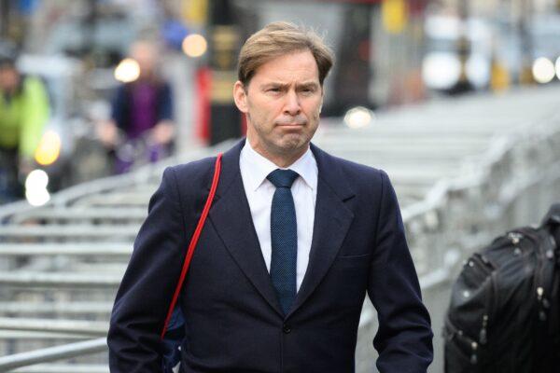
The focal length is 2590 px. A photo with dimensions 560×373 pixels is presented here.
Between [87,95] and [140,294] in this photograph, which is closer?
[140,294]

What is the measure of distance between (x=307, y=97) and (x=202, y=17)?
3207 cm

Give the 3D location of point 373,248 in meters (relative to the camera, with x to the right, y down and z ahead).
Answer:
(0.24, 0.16, 6.50)

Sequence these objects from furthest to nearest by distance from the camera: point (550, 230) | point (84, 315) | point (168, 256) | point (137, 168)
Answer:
1. point (137, 168)
2. point (84, 315)
3. point (550, 230)
4. point (168, 256)

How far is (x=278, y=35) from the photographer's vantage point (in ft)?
20.7

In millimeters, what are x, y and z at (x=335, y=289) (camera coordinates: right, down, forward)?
(135, 252, 6326)

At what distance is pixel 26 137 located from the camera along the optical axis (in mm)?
20005

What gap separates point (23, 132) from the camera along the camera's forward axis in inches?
795

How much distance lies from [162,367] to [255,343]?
338mm

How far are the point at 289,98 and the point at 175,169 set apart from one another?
388 mm

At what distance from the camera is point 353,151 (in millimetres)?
17925

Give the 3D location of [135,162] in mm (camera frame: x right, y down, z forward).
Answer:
(-1121, -185, 20162)

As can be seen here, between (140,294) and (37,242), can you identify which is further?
(37,242)

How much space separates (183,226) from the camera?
6382 millimetres

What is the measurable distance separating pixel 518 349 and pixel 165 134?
10834 mm

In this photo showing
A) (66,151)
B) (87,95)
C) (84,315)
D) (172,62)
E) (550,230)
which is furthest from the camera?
(172,62)

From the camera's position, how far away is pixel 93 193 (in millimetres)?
13751

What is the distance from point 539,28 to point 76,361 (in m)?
70.3

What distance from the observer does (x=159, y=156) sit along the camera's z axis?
19953 millimetres

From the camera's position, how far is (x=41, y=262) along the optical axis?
11416mm

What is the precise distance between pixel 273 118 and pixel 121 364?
701mm

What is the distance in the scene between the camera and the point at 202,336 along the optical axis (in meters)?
6.37
